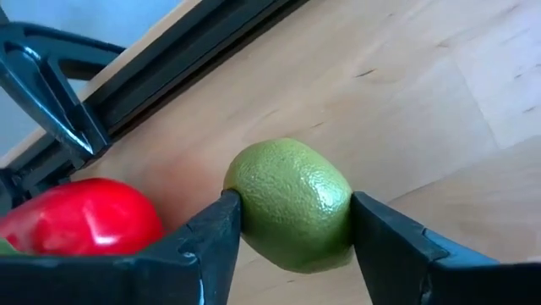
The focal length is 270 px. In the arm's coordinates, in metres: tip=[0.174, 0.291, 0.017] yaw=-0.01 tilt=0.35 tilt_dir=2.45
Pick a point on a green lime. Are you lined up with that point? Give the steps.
Green lime: at (292, 207)
Where the gripper would land: (298, 202)
Offset right in the image: about 0.000 m
Offset up in the image: about 0.003 m
Image right, in the arm's axes = (cos(yaw), sin(yaw)) = (cos(-0.01), sin(-0.01)) = (1.000, -0.010)
Image up, in the arm's axes = (-sin(yaw), cos(yaw)) = (0.010, 1.000)
Move = offset right * image right + offset up * image up = 0.000 * (1.000, -0.010) + 0.003 * (0.010, 1.000) = (0.000, 0.003) m
New position = tip + move = (0.174, 0.291) + (0.000, 0.003) = (0.174, 0.294) m
Distance to move = sqrt(0.000^2 + 0.003^2) = 0.003 m
Lined up (within 0.02 m)? 0.003 < 0.02, so yes
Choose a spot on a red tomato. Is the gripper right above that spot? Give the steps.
Red tomato: at (85, 215)
Where the gripper would land: (298, 202)
Offset right in the image: about -0.086 m
Offset up in the image: about -0.006 m
Image right, in the arm's axes = (cos(yaw), sin(yaw)) = (cos(-0.01), sin(-0.01)) = (1.000, -0.010)
Image up, in the arm's axes = (-sin(yaw), cos(yaw)) = (0.010, 1.000)
Move = offset right * image right + offset up * image up = -0.086 * (1.000, -0.010) + (-0.006) * (0.010, 1.000) = (-0.086, -0.005) m
New position = tip + move = (0.174, 0.291) + (-0.086, -0.005) = (0.088, 0.286) m
Distance to move = sqrt((-0.086)^2 + (-0.005)^2) = 0.086 m
Lined up (within 0.02 m)? 0.086 >= 0.02, so no
